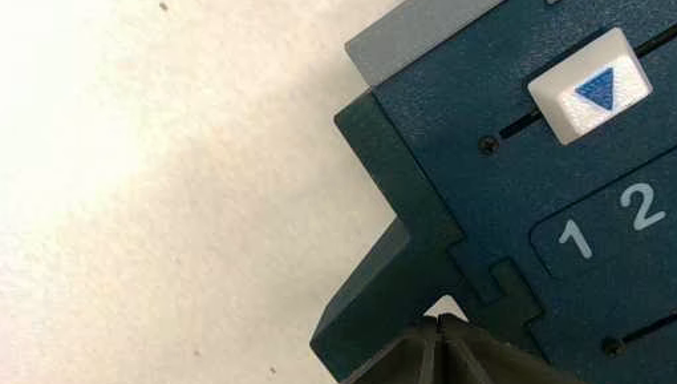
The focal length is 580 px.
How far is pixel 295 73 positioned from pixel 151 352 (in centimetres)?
13.3

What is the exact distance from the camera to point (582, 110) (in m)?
0.111

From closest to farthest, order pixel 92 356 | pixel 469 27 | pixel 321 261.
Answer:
pixel 469 27 → pixel 321 261 → pixel 92 356

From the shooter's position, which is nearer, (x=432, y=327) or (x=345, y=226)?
(x=432, y=327)

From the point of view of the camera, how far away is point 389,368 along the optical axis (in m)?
0.100

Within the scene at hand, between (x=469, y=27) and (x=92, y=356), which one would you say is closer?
(x=469, y=27)

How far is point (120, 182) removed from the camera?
22.4cm

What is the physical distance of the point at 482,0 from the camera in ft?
0.375

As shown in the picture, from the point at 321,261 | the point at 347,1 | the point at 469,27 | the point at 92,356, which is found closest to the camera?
the point at 469,27

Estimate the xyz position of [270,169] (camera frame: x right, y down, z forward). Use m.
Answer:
(-0.024, -0.008, 0.212)

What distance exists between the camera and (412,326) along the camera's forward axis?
13.3 cm

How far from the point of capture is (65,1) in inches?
8.16

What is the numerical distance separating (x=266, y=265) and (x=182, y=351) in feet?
0.186

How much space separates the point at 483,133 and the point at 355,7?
88 millimetres

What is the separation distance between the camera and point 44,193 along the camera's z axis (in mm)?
231

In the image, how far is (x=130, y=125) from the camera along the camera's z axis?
0.216 metres

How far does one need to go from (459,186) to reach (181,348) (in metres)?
0.164

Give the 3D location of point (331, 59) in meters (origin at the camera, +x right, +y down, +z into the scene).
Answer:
(-0.002, -0.044, 0.197)

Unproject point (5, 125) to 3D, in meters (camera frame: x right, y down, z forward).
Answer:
(-0.120, -0.024, 0.225)

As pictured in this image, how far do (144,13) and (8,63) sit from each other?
0.054 metres

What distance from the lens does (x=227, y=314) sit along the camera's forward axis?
0.767ft

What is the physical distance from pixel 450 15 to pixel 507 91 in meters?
0.019

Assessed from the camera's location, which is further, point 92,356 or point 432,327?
point 92,356
